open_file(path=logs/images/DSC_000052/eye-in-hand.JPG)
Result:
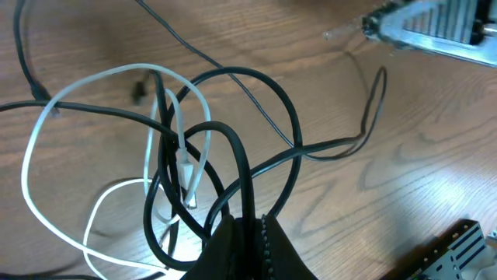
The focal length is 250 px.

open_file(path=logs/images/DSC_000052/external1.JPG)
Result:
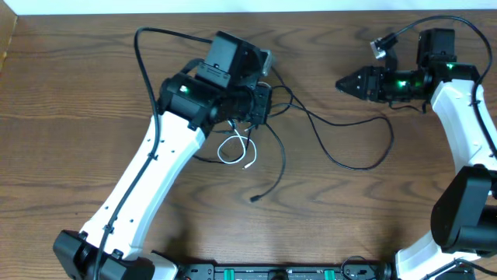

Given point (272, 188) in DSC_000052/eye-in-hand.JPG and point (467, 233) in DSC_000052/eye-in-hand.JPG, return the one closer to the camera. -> Point (272, 188) in DSC_000052/eye-in-hand.JPG
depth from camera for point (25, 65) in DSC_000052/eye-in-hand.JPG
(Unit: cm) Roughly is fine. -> 28 centimetres
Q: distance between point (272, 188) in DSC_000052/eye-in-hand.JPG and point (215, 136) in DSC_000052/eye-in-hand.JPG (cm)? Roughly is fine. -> 11 centimetres
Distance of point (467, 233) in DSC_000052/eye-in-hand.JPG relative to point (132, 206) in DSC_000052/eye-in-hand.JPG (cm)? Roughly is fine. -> 60 centimetres
